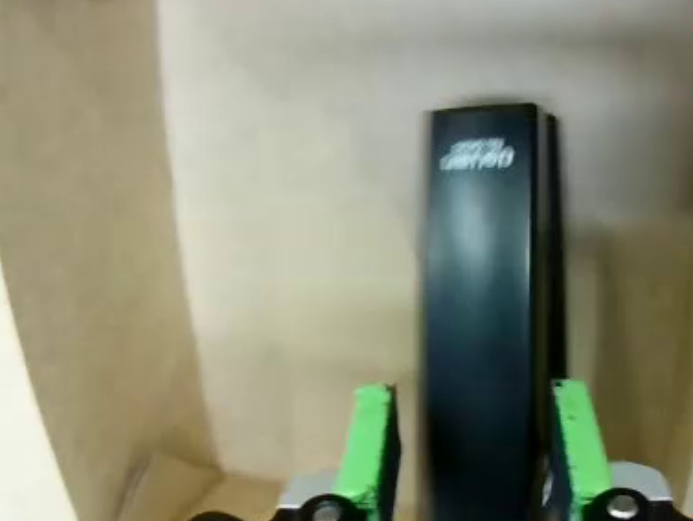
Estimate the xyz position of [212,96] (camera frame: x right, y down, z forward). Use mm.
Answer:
(-47, -56, 225)

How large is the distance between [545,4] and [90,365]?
0.594 ft

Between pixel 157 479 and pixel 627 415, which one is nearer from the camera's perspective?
pixel 627 415

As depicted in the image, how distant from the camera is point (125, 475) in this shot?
0.725ft

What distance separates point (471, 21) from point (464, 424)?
11.6cm

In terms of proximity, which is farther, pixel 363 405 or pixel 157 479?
pixel 157 479

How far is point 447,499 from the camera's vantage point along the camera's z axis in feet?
0.551

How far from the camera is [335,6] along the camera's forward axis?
0.202 metres

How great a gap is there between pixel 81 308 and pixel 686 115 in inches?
7.69

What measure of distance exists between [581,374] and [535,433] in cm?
5.8

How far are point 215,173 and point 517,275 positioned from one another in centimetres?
12.1

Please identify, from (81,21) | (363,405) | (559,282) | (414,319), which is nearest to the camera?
(363,405)

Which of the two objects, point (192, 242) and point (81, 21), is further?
point (192, 242)

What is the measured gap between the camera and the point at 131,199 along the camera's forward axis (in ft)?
0.734

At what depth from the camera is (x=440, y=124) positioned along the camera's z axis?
16.5 cm

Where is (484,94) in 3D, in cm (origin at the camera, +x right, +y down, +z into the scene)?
(4.1, -5.0, 19.5)

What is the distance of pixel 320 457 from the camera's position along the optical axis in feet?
0.844

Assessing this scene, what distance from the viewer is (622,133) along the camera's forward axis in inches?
7.17

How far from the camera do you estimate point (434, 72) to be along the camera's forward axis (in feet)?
0.650

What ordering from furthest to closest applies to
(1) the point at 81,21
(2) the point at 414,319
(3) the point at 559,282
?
(2) the point at 414,319 → (1) the point at 81,21 → (3) the point at 559,282

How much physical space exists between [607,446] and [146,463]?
0.166 metres

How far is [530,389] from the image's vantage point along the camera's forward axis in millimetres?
159

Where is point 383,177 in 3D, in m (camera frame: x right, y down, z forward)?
(0.012, -0.027, 0.215)
